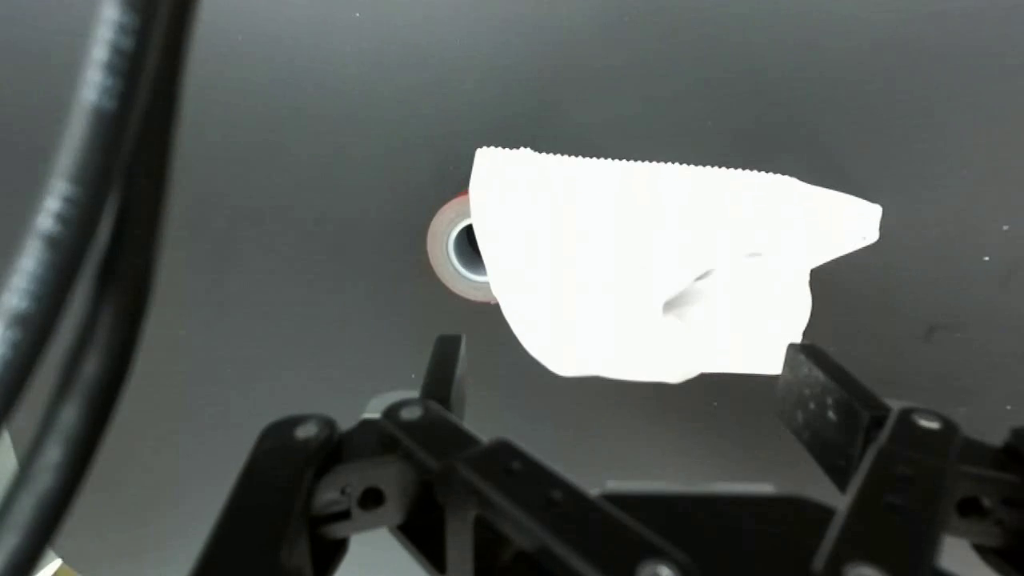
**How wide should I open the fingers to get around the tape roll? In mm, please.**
24

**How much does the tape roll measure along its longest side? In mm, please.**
46

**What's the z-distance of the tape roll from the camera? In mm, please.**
278

